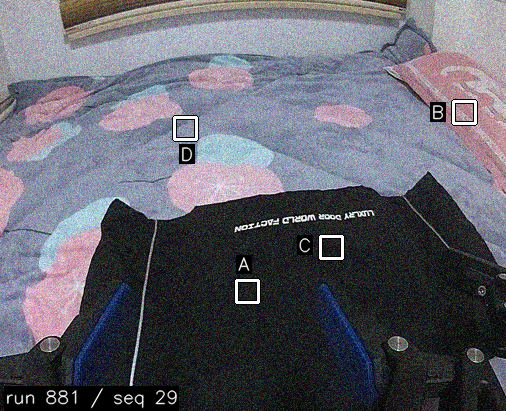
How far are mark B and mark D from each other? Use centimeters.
Roughly 80.1 cm.
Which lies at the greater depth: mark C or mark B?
Mark B.
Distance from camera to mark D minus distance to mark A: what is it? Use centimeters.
Roughly 41.8 cm.
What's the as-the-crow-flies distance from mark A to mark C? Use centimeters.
Roughly 10.3 cm.
